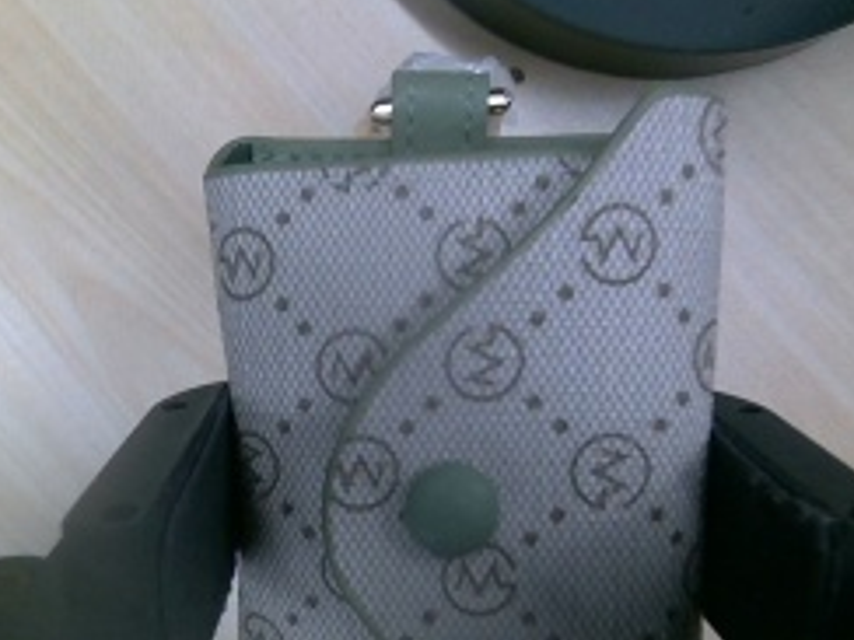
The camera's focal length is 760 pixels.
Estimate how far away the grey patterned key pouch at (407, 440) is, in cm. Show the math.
Actual span ≈ 5.1 cm
Endpoints: (243, 440), (705, 440)
Apparent span = 705 - 243 = 462 px
Depth = focal length * actual span / apparent span = 760 * 5.1 / 462 = 8.4 cm
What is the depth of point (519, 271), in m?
0.077
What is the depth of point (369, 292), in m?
0.081
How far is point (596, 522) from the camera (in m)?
0.081
